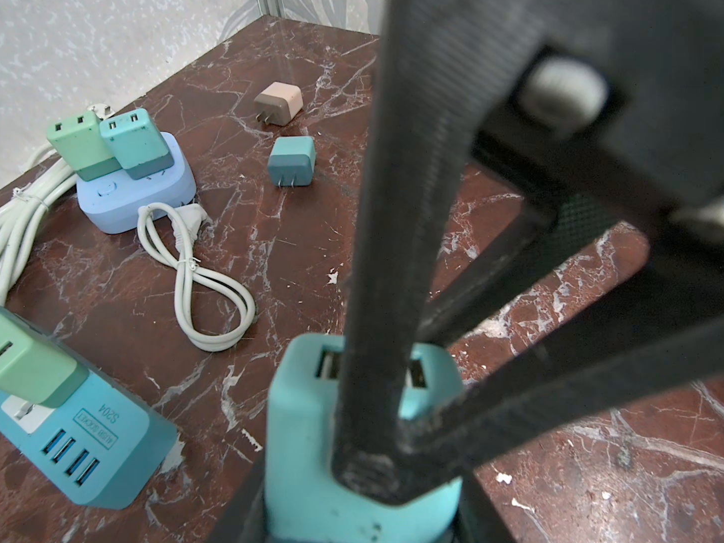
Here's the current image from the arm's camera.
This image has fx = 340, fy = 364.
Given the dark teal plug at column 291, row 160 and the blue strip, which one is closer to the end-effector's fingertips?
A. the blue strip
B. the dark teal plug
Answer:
A
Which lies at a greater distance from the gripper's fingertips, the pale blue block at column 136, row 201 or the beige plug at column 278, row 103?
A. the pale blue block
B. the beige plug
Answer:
B
